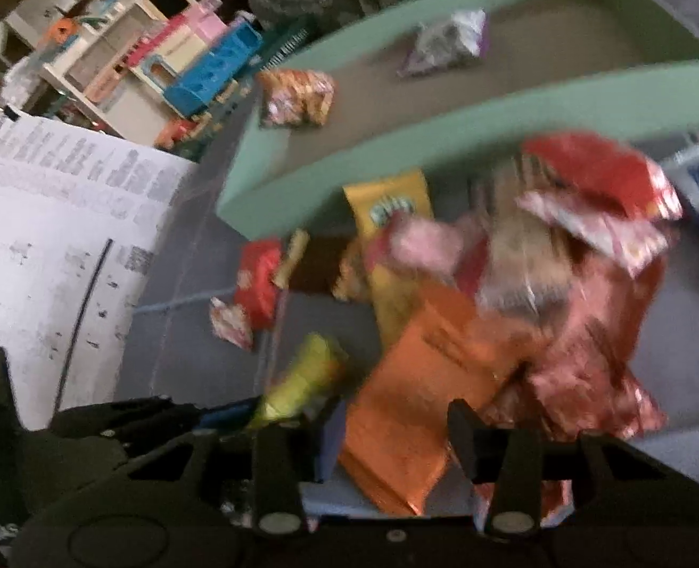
From this vantage point, how far off is the orange packet near (412, 397), in cm? Leave out the unit.
17.9
More than 24 centimeters between the camera and pixel (95, 282)? Yes or no?
Yes
Would pixel (629, 28) be farther from the viewpoint than pixel (664, 129)? Yes or no?
Yes
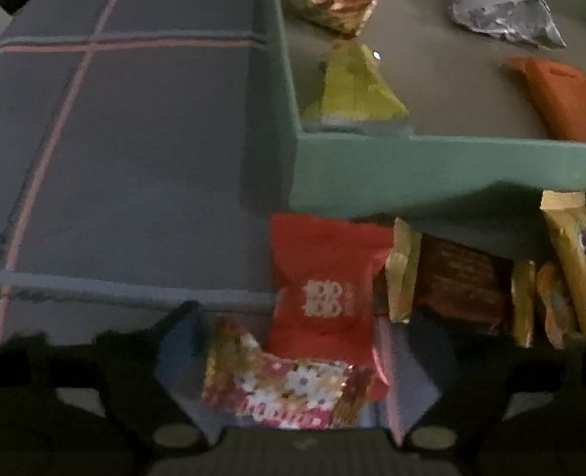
From this vantage point, how far off is the yellow-green packet near (353, 91), in cm? Leave out the unit.
15.9
More than 10 centimeters between the camera and the green tray near (476, 173)? Yes or no?
Yes
Would the floral candy packet near (294, 391) be farther from the viewpoint than the brown bar near (459, 285)? Yes or no?
No
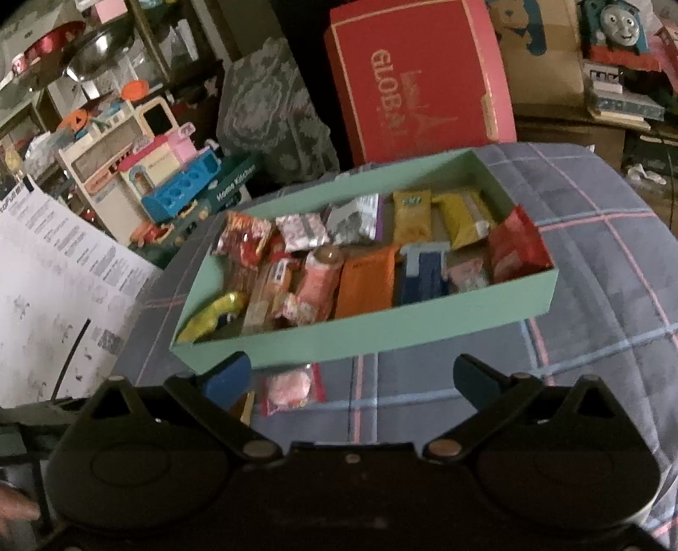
From this vantage point, how far off is the patterned cushion near (271, 110), in cm? Leave out the unit.
90.9
More than 10 centimeters between the camera and the mint-green box near (382, 331)? Yes or no?
Yes
Would the red box near (420, 81) be farther from the viewpoint than the plaid cloth near (593, 297)? Yes or no?
Yes
